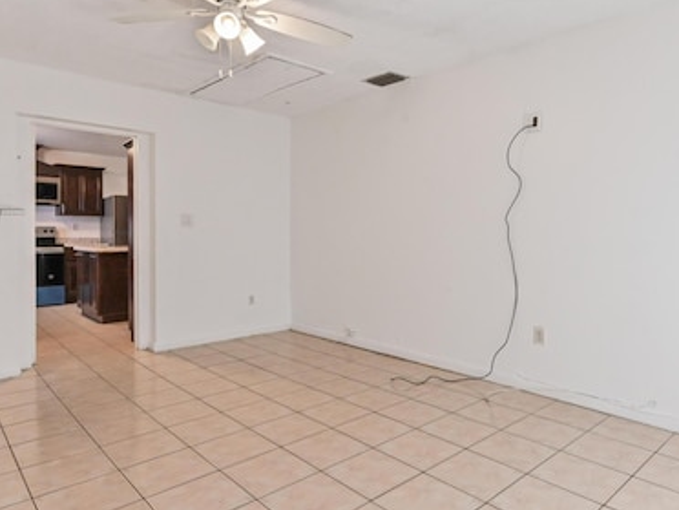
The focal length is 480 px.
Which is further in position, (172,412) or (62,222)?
(62,222)

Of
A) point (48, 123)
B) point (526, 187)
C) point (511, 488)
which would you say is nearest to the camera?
point (511, 488)

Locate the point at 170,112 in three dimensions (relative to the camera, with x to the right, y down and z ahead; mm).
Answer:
(-1585, -1360, 4592)

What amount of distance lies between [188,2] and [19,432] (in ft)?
8.58

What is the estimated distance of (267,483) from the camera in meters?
2.26

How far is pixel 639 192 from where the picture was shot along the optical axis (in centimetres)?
279

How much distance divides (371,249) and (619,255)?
222cm

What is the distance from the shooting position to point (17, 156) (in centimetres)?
388

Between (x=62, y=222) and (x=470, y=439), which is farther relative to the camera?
(x=62, y=222)

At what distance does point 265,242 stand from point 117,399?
2357 mm

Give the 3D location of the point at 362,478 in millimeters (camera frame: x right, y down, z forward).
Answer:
(114, 1026, 2288)

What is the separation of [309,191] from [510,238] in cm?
247

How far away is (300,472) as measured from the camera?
7.71 ft

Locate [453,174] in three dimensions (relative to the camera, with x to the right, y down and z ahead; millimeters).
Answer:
(934, -658, 3830)

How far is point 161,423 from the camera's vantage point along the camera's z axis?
2977 mm

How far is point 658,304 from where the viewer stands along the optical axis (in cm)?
276

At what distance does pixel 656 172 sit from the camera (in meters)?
2.72

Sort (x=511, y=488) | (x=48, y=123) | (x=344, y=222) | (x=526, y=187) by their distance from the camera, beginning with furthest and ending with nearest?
(x=344, y=222)
(x=48, y=123)
(x=526, y=187)
(x=511, y=488)

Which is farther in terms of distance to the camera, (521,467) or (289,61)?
(289,61)

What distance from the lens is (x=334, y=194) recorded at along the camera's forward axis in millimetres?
4959

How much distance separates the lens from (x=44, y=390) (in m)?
3.60

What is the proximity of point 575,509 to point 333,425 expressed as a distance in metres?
1.35

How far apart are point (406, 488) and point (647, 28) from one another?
2886 millimetres
